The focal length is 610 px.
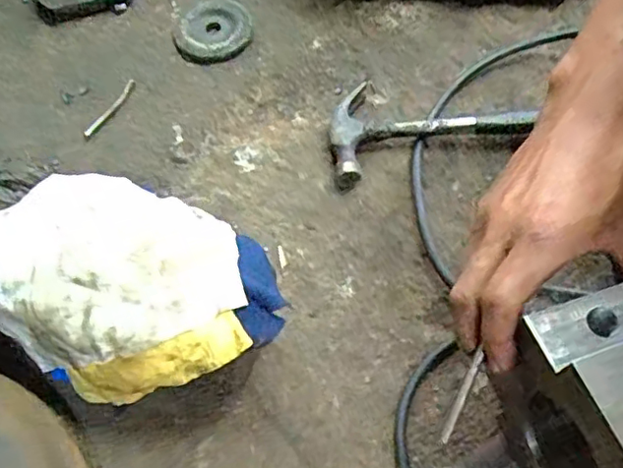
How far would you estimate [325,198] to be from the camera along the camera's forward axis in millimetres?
550

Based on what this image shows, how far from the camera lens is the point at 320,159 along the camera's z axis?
1.861 ft

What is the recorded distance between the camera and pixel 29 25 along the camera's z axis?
63.7 cm

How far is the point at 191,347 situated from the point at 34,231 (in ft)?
0.450

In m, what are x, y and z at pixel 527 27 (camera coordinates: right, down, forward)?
(0.213, -0.204, 0.646)

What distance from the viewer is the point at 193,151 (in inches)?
22.91

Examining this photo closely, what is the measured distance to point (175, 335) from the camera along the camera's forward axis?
1.222 ft

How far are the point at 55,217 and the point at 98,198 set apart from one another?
0.106 ft

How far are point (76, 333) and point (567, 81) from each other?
33.3cm

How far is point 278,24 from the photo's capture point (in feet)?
2.138

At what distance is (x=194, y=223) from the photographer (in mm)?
419

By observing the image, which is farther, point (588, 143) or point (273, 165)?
point (273, 165)

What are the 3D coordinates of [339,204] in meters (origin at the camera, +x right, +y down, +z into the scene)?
(0.023, -0.025, 0.548)

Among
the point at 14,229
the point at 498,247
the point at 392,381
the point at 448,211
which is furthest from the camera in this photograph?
the point at 448,211

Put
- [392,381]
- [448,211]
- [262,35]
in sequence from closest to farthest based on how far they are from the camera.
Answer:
[392,381], [448,211], [262,35]

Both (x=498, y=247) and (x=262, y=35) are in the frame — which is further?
(x=262, y=35)

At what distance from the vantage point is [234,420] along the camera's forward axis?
450mm

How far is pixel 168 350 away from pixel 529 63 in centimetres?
45.1

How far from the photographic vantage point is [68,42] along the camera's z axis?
2.109ft

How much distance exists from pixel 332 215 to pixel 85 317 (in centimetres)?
24.0

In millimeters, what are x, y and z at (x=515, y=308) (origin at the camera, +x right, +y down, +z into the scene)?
(105, 39, 320)

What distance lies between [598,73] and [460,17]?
1.094ft

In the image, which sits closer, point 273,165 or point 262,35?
point 273,165
